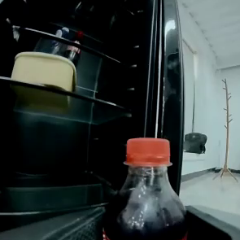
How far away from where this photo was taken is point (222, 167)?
2.097 metres

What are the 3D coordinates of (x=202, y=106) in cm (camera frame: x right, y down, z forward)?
(156.1, -33.5, 206.1)

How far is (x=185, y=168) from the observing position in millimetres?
1313

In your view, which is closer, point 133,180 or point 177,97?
point 133,180

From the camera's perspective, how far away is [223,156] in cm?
219.6

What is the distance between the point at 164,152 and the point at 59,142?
42.9 cm

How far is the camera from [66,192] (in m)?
0.298

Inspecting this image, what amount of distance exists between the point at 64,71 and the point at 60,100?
0.068 metres

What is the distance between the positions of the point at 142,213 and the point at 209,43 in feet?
12.201

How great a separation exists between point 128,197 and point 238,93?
3672mm

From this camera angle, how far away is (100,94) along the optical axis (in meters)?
0.485

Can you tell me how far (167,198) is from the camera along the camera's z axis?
78 mm

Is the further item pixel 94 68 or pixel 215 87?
pixel 215 87

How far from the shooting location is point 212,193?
871mm

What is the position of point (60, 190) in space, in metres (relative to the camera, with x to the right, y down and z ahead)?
(-0.170, 0.181, 0.291)

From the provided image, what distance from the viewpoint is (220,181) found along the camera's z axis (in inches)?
48.63

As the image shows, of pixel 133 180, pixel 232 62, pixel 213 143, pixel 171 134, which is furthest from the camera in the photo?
pixel 232 62
